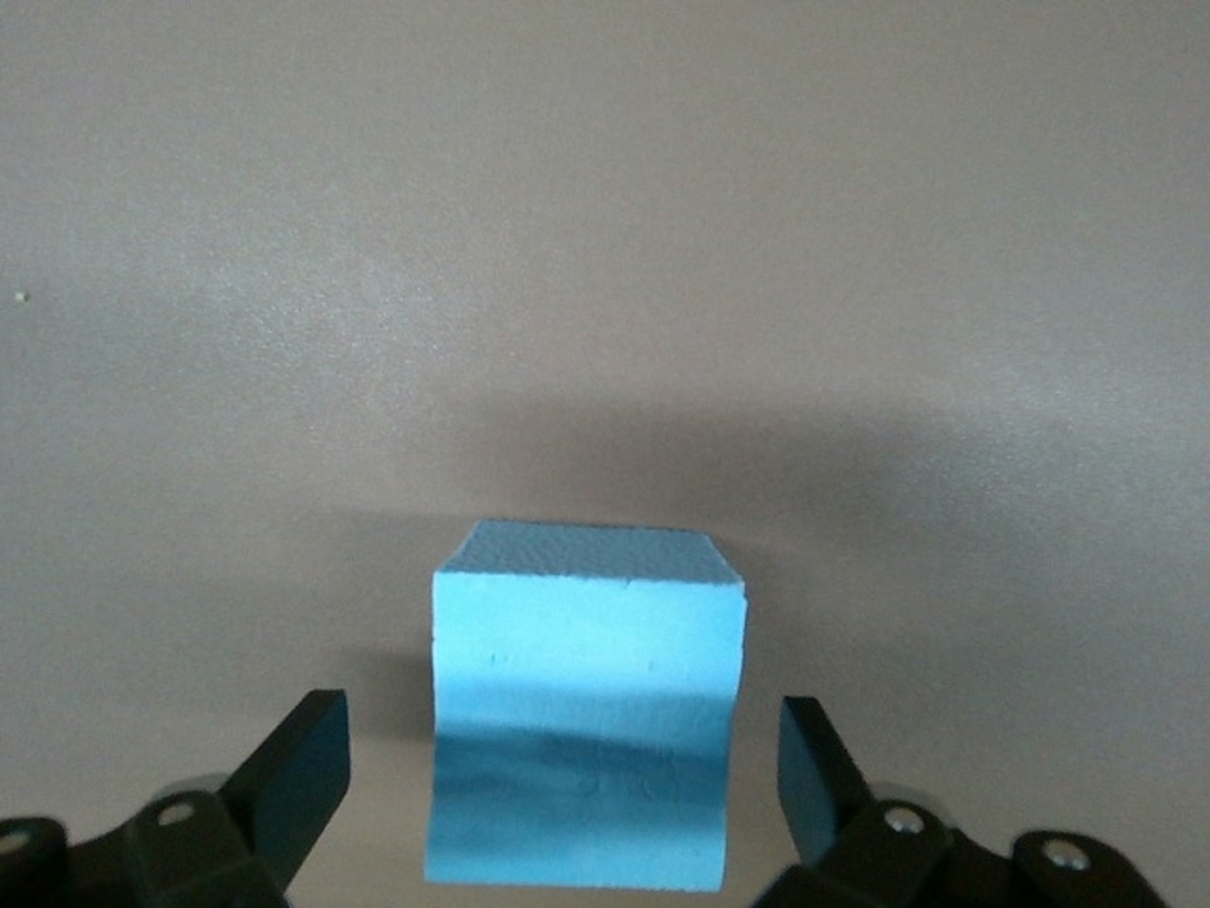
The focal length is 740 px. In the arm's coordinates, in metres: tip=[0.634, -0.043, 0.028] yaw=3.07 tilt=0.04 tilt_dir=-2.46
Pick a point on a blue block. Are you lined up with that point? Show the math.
Blue block: pixel (583, 729)
Going straight down, the gripper lands at: (564, 739)
Error right in the image: about 0.005 m
Error up in the image: about 0.016 m
Image right, in the arm's axes = (cos(yaw), sin(yaw)) = (cos(3.07), sin(3.07)) = (-0.997, 0.072)
Image up, in the arm's axes = (-sin(yaw), cos(yaw)) = (-0.072, -0.997)
Move = error right * image right + error up * image up = 0.005 * (-0.997, 0.072) + 0.016 * (-0.072, -0.997) = (-0.006, -0.016) m
Target = tip + move = (0.634, -0.043) + (-0.006, -0.016) = (0.628, -0.059) m
Distance to move = sqrt((-0.006)^2 + (-0.016)^2) = 0.017 m
Lined up (within 0.02 m)? 0.017 < 0.02, so yes
